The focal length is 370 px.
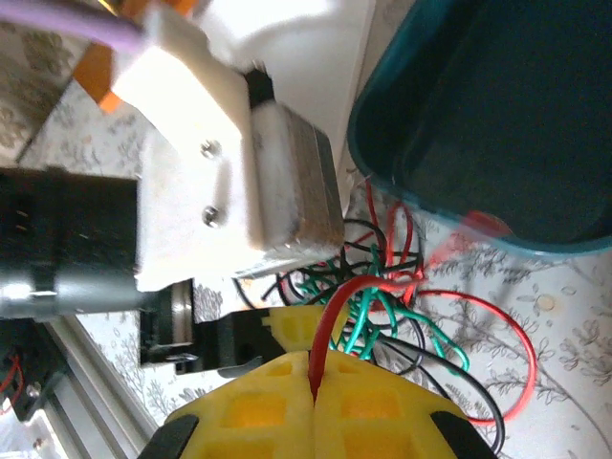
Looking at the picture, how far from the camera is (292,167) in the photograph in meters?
0.091

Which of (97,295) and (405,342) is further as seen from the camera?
(405,342)

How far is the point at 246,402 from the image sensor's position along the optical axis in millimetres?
71

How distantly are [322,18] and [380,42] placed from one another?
7.5 cm

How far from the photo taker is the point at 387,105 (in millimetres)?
257

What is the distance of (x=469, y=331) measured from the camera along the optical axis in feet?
0.745

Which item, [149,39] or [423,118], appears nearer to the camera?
[149,39]

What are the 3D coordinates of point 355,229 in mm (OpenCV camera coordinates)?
(35, 0, 281)

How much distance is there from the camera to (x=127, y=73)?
3.30 inches

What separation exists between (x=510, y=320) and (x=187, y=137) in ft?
0.682

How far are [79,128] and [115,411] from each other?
0.376 m

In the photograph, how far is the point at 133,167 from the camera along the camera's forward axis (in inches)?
16.83

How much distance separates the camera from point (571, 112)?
23.5 cm

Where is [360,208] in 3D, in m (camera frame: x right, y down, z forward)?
(0.040, -0.015, 0.284)

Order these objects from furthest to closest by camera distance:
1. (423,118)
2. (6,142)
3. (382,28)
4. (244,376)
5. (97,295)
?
(6,142) → (382,28) → (423,118) → (97,295) → (244,376)

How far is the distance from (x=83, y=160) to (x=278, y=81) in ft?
0.957

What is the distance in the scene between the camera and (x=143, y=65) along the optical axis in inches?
3.24

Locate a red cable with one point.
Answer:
[332, 310]
